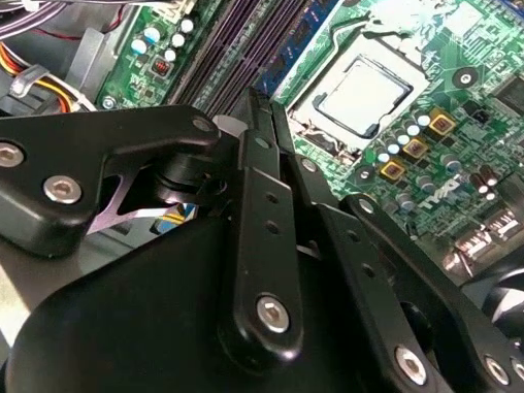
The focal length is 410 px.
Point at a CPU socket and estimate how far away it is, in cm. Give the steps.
Pixel: (365, 84)
Edges: (333, 138), (390, 47)
Span in pixels = √((390 − 333)² + (138 − 47)²) = 107 px
Actual span ≈ 5.6 cm
Distance = focal length × actual span / span in pixels = 410 × 5.6 / 107 = 21.5 cm
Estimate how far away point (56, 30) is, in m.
0.228
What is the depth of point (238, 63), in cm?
20.8
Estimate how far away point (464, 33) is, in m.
0.193
